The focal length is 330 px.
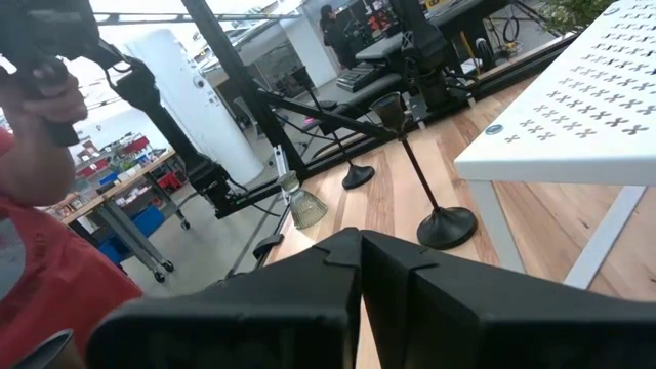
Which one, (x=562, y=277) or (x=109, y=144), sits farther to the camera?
(x=109, y=144)

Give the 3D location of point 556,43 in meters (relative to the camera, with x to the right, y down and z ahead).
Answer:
(0.465, -0.293, 0.676)

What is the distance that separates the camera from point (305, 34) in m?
4.07

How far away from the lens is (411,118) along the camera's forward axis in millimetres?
742

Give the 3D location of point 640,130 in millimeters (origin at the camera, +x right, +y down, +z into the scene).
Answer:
(119, -21, 126)

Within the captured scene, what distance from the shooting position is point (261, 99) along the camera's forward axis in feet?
2.50

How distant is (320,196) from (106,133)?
445.9 cm

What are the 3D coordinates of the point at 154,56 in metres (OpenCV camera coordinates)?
(-2.085, -1.544, 3.932)

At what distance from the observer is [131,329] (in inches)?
1.62

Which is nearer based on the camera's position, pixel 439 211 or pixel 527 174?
pixel 527 174

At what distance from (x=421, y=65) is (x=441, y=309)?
673 millimetres

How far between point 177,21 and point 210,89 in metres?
0.89

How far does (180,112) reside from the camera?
13.741 feet

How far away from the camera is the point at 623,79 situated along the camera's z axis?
0.16m

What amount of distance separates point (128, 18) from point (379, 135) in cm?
409.6

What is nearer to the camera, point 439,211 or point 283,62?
point 439,211

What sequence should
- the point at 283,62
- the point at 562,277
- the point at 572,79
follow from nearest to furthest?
the point at 572,79 < the point at 562,277 < the point at 283,62

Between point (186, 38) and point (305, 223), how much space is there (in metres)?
4.48

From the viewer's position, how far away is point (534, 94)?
199 mm

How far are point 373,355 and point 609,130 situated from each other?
24.5 cm

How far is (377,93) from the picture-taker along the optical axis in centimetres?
103.9

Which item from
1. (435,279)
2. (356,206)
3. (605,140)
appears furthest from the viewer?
(356,206)

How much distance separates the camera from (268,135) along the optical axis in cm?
79.1
